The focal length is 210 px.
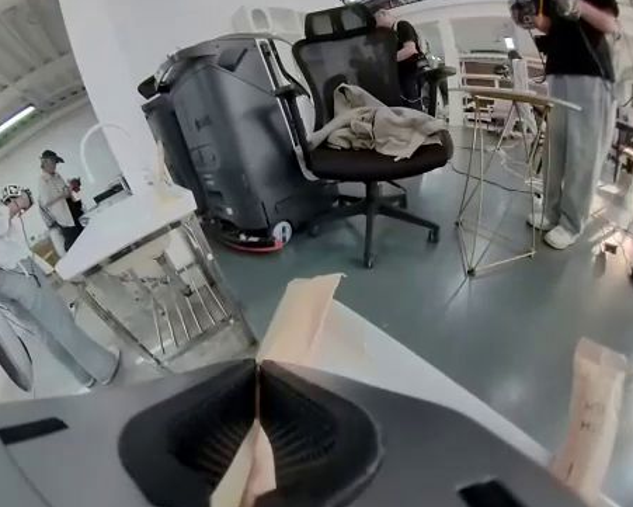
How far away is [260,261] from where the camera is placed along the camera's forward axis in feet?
3.46

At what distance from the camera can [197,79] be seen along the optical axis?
674 mm

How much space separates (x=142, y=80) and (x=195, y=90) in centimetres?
113.1

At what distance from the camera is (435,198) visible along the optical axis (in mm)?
1397

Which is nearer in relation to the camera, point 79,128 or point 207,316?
point 207,316

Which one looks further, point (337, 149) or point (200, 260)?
point (200, 260)

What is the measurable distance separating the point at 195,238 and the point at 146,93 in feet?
4.75

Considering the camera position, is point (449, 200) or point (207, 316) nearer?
point (207, 316)

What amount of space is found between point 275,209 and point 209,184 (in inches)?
15.72

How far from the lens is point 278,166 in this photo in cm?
98.7

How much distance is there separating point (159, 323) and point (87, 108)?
13.361ft

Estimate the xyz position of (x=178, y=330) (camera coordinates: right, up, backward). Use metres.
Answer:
(-0.781, -0.460, -1.017)

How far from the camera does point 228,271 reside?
3.355 ft

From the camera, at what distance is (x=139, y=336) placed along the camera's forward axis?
1.05m

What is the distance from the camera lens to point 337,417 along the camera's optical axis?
0.06 metres

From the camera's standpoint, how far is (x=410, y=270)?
90.0cm

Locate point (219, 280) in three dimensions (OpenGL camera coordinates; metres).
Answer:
(-0.360, -0.101, -0.734)

